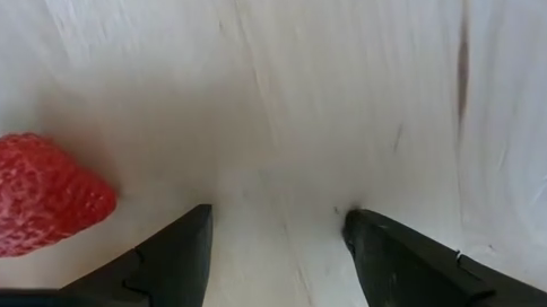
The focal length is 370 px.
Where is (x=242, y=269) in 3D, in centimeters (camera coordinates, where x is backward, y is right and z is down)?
(-11.4, -1.0, 3.6)

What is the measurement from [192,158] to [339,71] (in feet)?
0.150

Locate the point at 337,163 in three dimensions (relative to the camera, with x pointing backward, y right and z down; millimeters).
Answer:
(-104, 17, 3)

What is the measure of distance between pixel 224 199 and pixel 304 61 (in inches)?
1.75

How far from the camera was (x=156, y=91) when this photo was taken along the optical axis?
95 mm

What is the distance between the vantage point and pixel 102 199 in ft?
0.311

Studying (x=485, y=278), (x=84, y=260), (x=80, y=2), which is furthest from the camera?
(x=84, y=260)

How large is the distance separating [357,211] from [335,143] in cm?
2.0

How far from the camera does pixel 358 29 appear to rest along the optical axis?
0.093 metres

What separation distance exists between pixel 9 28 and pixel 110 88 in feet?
0.095

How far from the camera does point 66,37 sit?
89 millimetres

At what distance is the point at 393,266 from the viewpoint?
81 millimetres

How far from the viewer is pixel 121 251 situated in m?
0.109

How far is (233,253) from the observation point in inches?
4.40

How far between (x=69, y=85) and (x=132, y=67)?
0.018m

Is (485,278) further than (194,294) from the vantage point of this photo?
No

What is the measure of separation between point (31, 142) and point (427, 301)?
0.309 ft

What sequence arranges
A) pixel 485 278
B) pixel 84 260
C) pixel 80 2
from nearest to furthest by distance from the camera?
pixel 485 278, pixel 80 2, pixel 84 260

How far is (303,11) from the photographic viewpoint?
0.091 m

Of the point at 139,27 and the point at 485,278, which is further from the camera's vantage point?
the point at 139,27

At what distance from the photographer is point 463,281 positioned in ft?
0.214

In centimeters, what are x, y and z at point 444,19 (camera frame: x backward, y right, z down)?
(-9.4, 4.2, -3.3)

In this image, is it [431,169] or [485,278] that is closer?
[485,278]
